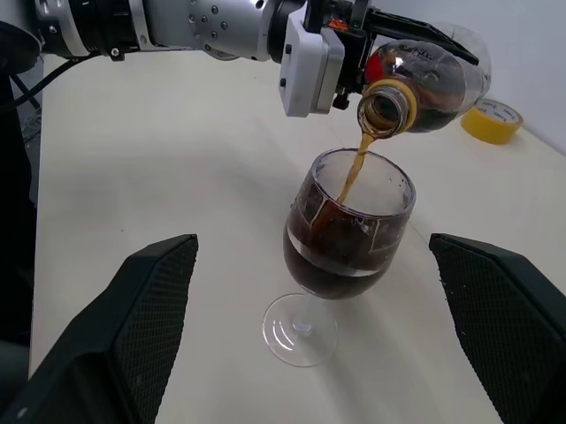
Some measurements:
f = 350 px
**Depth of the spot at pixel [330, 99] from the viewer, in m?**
Looks like 0.211 meters.

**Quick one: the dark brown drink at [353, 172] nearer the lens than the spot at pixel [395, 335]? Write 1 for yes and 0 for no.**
1

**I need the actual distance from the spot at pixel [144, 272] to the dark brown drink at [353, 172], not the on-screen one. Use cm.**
My estimate is 15.2 centimeters.

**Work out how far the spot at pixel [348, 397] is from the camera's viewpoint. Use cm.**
27.5 centimeters or so.

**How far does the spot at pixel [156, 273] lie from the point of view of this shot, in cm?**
Approximately 7.2 centimeters.

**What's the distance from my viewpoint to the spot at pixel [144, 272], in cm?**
Around 7.1 centimeters.

